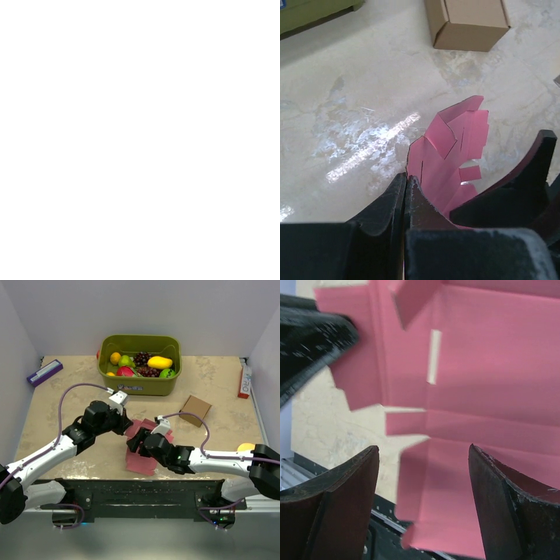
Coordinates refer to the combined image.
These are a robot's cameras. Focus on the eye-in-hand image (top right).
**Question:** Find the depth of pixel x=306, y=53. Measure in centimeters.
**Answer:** 31.4

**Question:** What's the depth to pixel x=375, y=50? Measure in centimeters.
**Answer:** 34.6

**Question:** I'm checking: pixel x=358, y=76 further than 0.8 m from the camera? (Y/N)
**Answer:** N

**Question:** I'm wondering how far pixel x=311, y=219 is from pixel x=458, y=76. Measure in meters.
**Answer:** 0.299

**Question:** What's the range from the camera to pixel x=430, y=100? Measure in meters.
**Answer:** 0.352

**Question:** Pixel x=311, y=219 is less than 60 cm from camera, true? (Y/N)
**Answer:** Y

